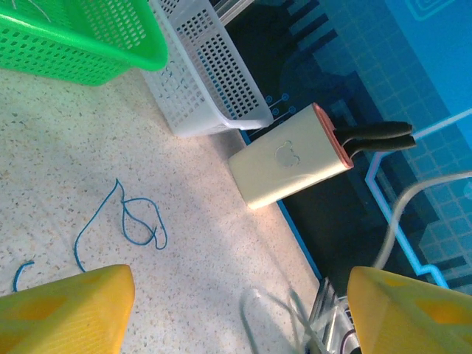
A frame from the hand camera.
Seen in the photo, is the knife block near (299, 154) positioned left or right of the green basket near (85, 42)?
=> right
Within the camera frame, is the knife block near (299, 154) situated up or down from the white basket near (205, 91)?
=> down
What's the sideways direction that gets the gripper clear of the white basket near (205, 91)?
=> right
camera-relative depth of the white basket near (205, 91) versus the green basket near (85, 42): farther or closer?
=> farther
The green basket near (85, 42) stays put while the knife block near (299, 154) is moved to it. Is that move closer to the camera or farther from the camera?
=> closer
